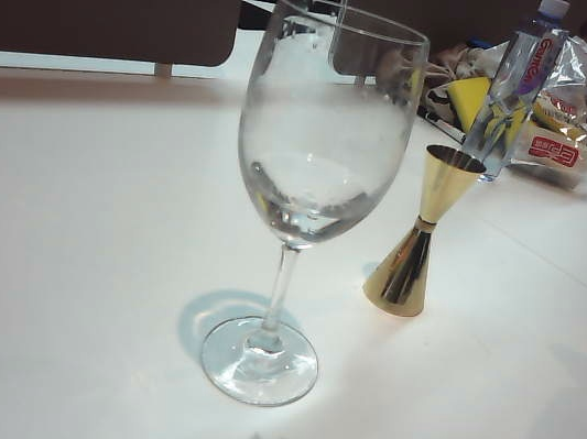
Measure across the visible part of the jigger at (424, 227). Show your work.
Real span ~ 13.2 cm
Edge pixels: (386, 311), (461, 150)
Span in the image = sqrt((461 - 386)**2 + (311 - 150)**2) = 178 px
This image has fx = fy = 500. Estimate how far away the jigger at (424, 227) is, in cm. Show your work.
Distance from the camera = focal length * real span / span in the image = 500 * 13.2 / 178 = 37.1 cm
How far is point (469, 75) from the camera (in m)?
0.88
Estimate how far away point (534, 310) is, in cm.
45.2
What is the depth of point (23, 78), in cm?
57.9
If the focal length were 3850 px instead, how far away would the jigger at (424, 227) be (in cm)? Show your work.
Distance from the camera = focal length * real span / span in the image = 3850 * 13.2 / 178 = 285.5 cm
